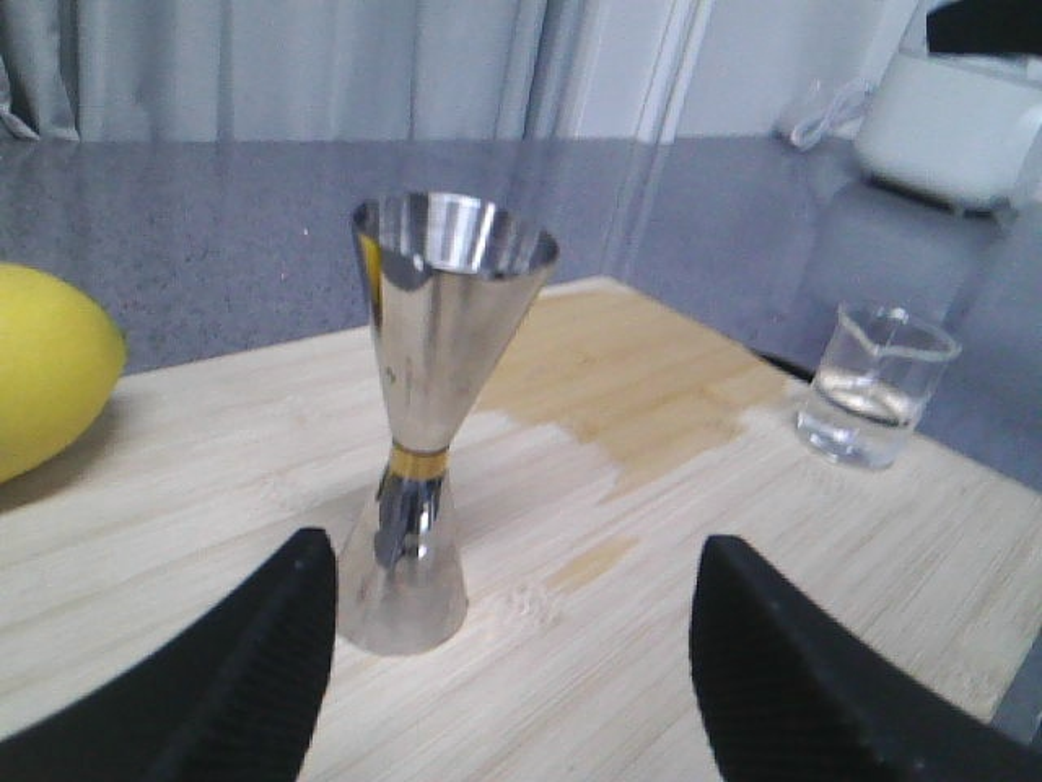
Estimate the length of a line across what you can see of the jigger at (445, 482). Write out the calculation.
Physical size ≈ 12.1 cm
Endpoints: (439, 643), (456, 193)
Size in pixels = √((456 − 439)² + (643 − 193)²) = 450 px
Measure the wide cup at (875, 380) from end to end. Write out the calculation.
Physical size ≈ 7.1 cm
Endpoints: (836, 462), (908, 312)
Size in pixels = √((908 − 836)² + (462 − 312)²) = 166 px
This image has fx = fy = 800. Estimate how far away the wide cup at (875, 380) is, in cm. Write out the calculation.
Depth = focal length × physical size ÷ size in pixels = 800 × 7.1 ÷ 166 = 34.2 cm
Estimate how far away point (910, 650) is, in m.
0.254
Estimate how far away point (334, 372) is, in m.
0.336
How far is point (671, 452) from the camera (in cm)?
33.2
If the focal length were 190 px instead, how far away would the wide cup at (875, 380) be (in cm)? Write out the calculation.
Depth = focal length × physical size ÷ size in pixels = 190 × 7.1 ÷ 166 = 8.1 cm
